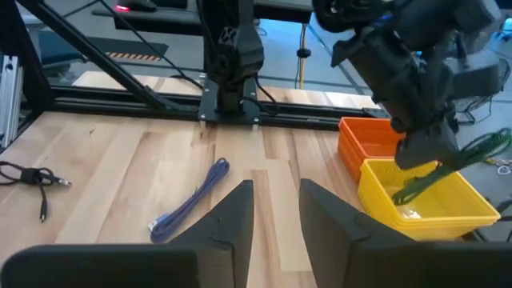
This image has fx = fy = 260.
Q1. Relative to my gripper, is the yellow basket at x=450, y=210 on the left or the right?
A1. right

Q2. How much should the hand move up or down, in its own frame, to line up with the yellow basket at x=450, y=210? (Unit: cm) Positive means up.
A2. -18.2

Q3. Would moving the gripper 40 cm in its pointing direction leave it still before the yellow basket at x=450, y=210?
A3. No

